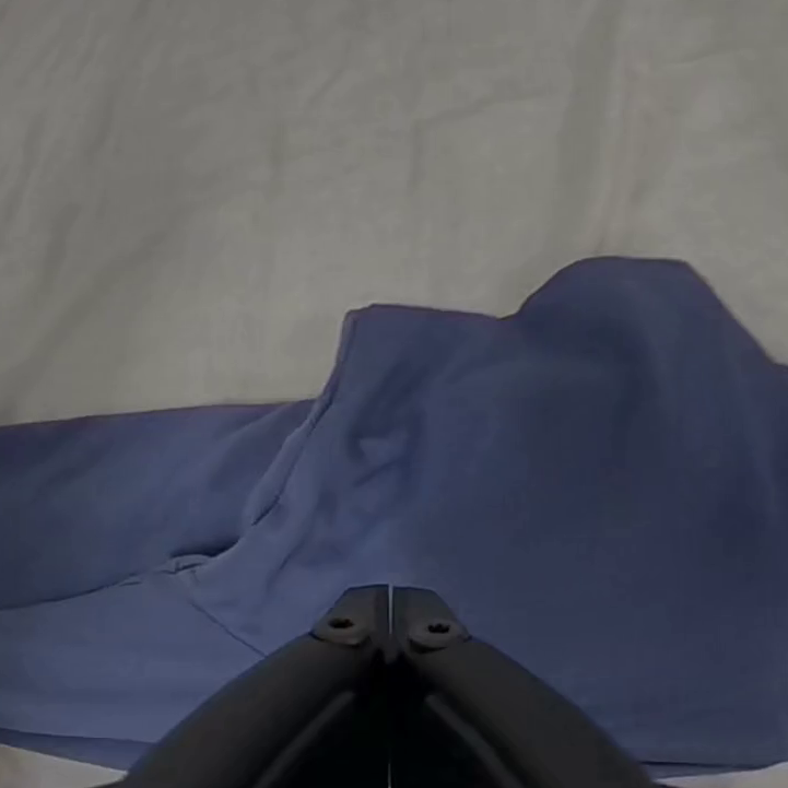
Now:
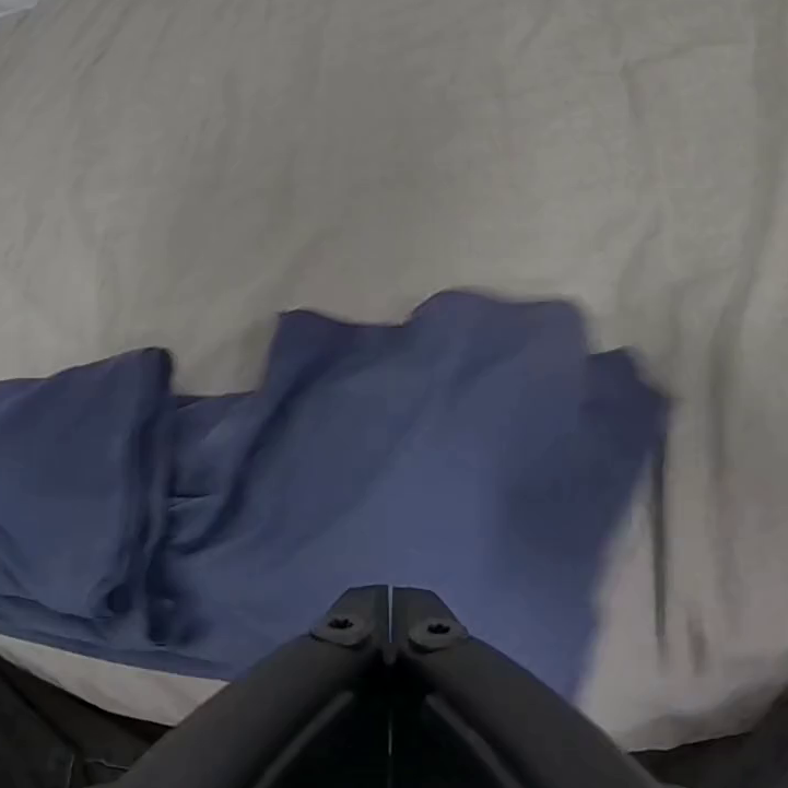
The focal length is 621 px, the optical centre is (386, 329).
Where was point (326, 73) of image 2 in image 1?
[118, 126]
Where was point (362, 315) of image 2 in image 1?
[94, 406]
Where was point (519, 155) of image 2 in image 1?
[278, 229]
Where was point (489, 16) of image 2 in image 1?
[288, 65]
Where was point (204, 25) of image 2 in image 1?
[31, 63]
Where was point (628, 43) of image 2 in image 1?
[425, 97]
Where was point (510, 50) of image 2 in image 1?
[299, 105]
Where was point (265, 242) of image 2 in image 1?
[23, 315]
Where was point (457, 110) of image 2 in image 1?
[228, 174]
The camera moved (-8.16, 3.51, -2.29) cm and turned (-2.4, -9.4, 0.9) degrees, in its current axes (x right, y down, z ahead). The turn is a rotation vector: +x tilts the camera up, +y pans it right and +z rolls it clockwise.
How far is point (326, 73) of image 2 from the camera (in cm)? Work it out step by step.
In image 1: (118, 126)
Lens distortion: too large to triangulate
Estimated depth ≈ 45.5 cm
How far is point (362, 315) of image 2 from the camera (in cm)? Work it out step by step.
In image 1: (94, 406)
Lens distortion: too large to triangulate
Estimated depth ≈ 32.5 cm
